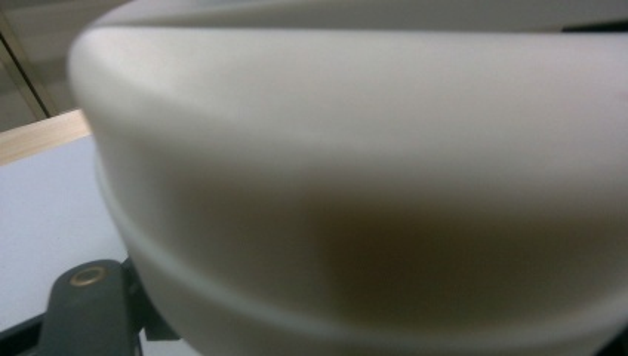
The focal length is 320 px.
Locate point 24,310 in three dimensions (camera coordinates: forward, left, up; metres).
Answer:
(0.129, 0.117, -0.053)

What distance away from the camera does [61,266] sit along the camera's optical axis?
14.6cm

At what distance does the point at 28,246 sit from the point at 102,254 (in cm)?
3.7

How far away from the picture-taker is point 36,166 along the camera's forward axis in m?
0.202

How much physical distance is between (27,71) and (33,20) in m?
0.163

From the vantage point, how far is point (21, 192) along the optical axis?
18.4 cm

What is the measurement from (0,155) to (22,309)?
18.9 cm

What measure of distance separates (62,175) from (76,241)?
0.063m

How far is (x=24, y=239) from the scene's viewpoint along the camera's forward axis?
15.7 centimetres

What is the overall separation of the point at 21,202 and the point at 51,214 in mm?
24

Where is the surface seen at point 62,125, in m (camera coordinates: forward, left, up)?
(0.286, 0.226, 0.048)

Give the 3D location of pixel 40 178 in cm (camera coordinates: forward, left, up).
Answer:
(19.3, 16.6, 0.0)

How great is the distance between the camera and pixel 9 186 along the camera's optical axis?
188 millimetres

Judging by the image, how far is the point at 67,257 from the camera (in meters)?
0.150

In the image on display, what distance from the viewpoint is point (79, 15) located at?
1075mm

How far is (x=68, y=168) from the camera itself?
201 mm

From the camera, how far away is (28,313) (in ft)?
0.418
